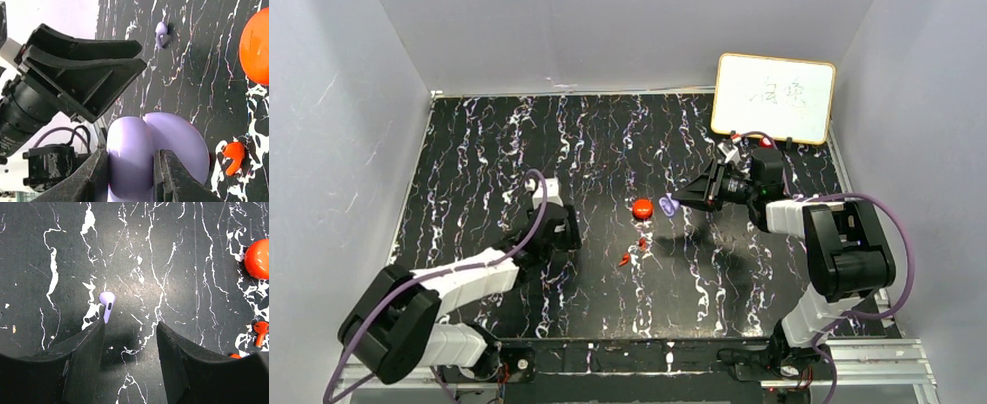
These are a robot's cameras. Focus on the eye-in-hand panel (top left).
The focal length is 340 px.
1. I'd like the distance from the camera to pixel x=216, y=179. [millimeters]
297mm.
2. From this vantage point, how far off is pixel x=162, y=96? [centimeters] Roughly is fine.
42cm.
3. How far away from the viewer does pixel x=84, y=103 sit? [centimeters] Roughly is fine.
36cm.
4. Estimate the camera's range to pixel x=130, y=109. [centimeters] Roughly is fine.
54cm.
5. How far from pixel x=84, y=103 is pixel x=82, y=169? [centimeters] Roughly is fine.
25cm.
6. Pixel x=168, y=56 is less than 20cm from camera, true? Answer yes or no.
No.
